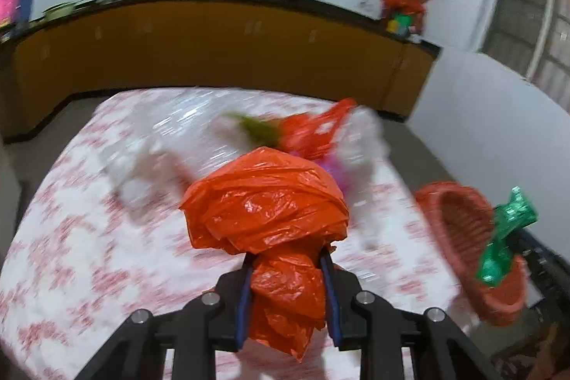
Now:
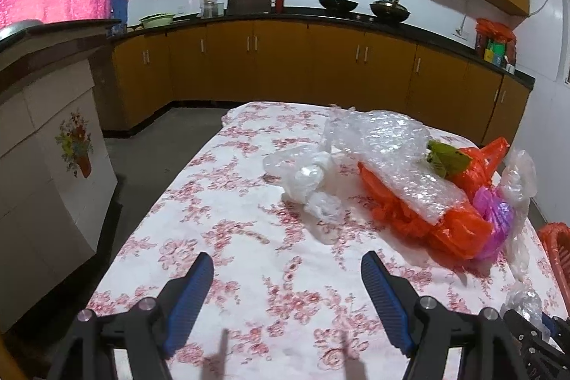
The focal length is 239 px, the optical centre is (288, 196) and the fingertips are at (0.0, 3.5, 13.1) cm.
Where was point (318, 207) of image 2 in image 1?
[129, 193]
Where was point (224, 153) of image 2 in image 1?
[79, 152]
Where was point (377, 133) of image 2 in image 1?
[173, 113]
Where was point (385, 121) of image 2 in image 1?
[186, 102]
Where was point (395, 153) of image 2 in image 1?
[187, 133]
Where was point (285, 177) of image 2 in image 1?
[110, 169]
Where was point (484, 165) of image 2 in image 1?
[317, 131]
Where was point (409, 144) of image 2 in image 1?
[201, 122]
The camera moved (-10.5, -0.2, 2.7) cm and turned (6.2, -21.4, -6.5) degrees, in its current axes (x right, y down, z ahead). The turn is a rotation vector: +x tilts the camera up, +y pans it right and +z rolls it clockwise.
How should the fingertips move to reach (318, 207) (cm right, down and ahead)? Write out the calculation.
Match in image 1: (129, 193)
Lens distortion: too large to triangulate
Depth by eye ≈ 21.7 cm
Right of the camera = (x − centre x) × depth ÷ focal length = (318 − 288) × 21.7 ÷ 239 = 2.7 cm
Down from the camera = (y − centre y) × depth ÷ focal length = (207 − 196) × 21.7 ÷ 239 = 1.0 cm
Offset = (right, down, depth) − fingertips = (2.7, 1.0, 21.7) − (0.0, 3.5, 13.1) = (2.7, -2.5, 8.6) cm
Would the fingertips close on that exact spot? no
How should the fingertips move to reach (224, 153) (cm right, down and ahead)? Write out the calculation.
Match in image 1: (79, 152)
Lens distortion: too large to triangulate
Depth by eye ≈ 33.1 cm
Right of the camera ≈ -9.2 cm
Down from the camera ≈ -6.1 cm
Offset = (right, down, depth) − fingertips = (-9.2, -6.1, 33.1) − (0.0, 3.5, 13.1) = (-9.2, -9.6, 20.0) cm
Would the fingertips close on that exact spot? no
